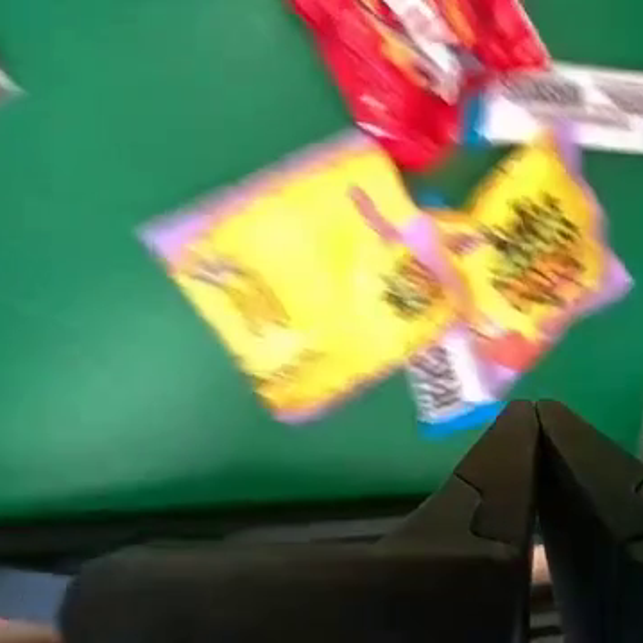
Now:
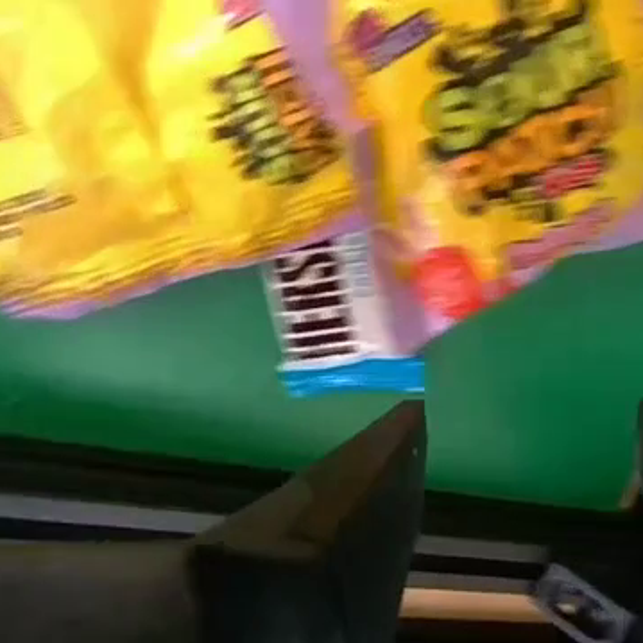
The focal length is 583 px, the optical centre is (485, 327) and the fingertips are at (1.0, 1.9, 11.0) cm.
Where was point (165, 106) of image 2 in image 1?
[359, 292]
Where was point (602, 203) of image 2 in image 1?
[581, 289]
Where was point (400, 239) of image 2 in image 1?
[482, 332]
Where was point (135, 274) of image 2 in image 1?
[351, 384]
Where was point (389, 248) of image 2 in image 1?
[476, 338]
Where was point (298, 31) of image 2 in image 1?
[419, 244]
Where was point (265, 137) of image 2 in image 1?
[409, 296]
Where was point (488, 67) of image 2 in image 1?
[514, 240]
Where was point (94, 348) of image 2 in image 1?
[332, 434]
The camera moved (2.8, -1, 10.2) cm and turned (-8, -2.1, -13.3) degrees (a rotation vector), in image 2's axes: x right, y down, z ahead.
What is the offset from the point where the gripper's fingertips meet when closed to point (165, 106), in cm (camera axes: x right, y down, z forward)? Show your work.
Same point in image 1: (359, 292)
Lens distortion: small
With the camera's turn undone = (359, 292) rotated by (8, 2.1, 13.3) degrees = (400, 184)
Disparity in x = 400 - 165 = 235 px
Pixels from centre = 400 - 485 = -85 px
Depth = (focal length * move right - pixels from centre * move ahead) / disparity = (583 * 2.8 - (-85) * 10.2) / 235 = (1632.4 - (-867)) / 235 = 2499.4 / 235 = 10.6 cm
Right of the camera = (x - centre x) * depth / focal length = (165 - 485) * 10.6 / 583 = -5.8 cm
Down from the camera = (y - centre y) * depth / focal length = (106 - 327) * 10.6 / 583 = -4.0 cm
Offset = (right, down, depth) - fingertips = (-5.8, -4.0, 10.6) - (1.0, 1.9, 11.0) = (-6.8, -5.9, -0.4) cm
Would the fingertips close on that exact spot? no
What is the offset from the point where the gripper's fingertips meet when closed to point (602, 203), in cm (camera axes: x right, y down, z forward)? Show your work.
Same point in image 1: (581, 289)
Lens distortion: small
With the camera's turn undone = (581, 289) rotated by (8, 2.1, 13.3) degrees = (621, 233)
Disparity in y = 233 - 203 = 30 px
Pixels from centre = 233 - 327 = -94 px
Depth = (focal length * move down - pixels from centre * move ahead) / disparity = (583 * (-1) - (-94) * 10.2) / 30 = (-583 - (-958.8)) / 30 = 375.8 / 30 = 12.5 cm
Right of the camera = (x - centre x) * depth / focal length = (602 - 485) * 12.5 / 583 = 2.5 cm
Down from the camera = (y - centre y) * depth / focal length = (203 - 327) * 12.5 / 583 = -2.7 cm
Offset = (right, down, depth) - fingertips = (2.5, -2.7, 12.5) - (1.0, 1.9, 11.0) = (1.5, -4.6, 1.5) cm
Would the fingertips close on that exact spot? no
